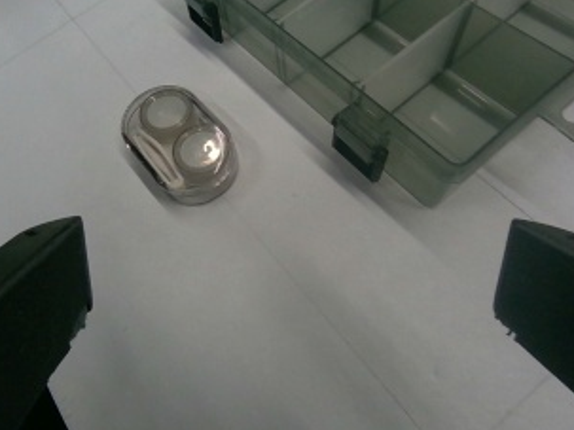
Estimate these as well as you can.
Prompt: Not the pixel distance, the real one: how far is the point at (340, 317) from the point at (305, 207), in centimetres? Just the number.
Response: 5.0

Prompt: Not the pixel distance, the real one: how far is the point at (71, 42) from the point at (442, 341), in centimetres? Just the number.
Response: 25.8

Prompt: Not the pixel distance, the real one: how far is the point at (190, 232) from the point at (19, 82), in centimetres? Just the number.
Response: 15.0

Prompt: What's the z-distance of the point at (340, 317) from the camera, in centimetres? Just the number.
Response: 17.0

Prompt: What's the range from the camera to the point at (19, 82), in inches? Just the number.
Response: 9.1

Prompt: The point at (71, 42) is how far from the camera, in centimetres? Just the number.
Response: 24.1

